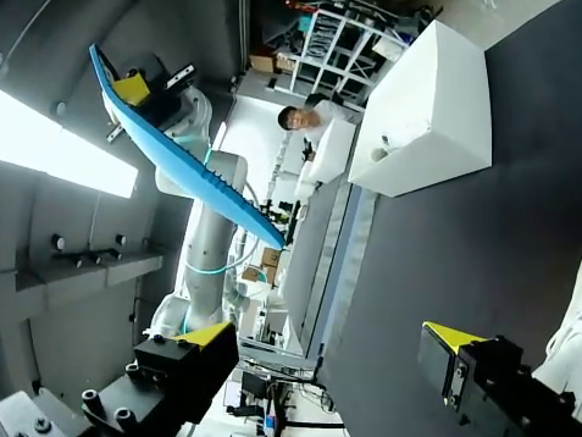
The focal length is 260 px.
> Point 384,21 is it farther from camera than point 151,315?
No.
> By what amount is point 293,311 deeper than point 403,210 in m?
1.12 m.
> How far is point 184,215 from where the picture was taken in m?
4.63 m.
> What's the spatial distance between point 151,315 and point 384,21 in m?
6.31 m.
> Can you tell how far point 402,155 is from the camera in m?
0.42 m.
> Depth of point 301,194 from the viewer in m?
2.57 m.
> Roughly how far is point 402,155 from point 301,194 in the actual scene in m?
2.16 m.
